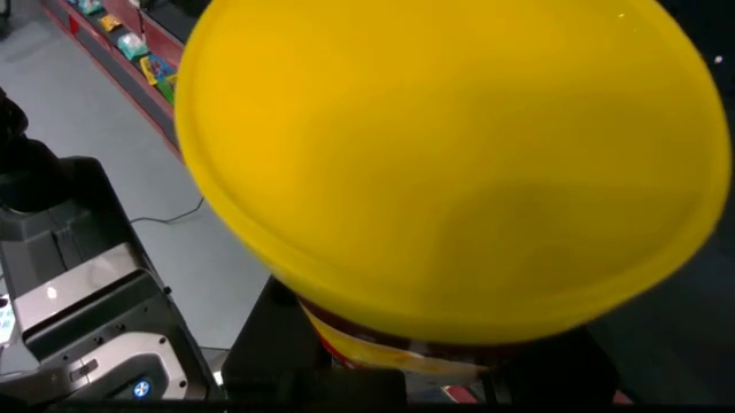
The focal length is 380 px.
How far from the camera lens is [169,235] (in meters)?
1.40

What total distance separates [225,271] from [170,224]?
334 mm

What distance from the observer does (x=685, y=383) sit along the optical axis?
23.0 cm

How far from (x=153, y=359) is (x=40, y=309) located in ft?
0.51

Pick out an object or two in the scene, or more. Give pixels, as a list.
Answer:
- yellow lid [461, 161]

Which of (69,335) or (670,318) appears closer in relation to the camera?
(670,318)

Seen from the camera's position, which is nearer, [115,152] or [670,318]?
[670,318]

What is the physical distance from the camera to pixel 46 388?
39.4 centimetres

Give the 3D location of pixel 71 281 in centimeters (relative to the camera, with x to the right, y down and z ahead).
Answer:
(-36.2, 9.0, 46.1)

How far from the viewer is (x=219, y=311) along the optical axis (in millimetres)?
1225

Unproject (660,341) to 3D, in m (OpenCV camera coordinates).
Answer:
(0.192, 0.087, 0.244)

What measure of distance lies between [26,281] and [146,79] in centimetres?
79.4

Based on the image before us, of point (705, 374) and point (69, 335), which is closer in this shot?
point (705, 374)

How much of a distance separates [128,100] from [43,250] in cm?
154.5

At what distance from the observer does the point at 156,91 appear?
3.436 feet

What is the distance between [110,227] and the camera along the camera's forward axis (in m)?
0.51

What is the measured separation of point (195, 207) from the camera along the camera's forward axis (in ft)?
4.72

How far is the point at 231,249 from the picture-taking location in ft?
4.35
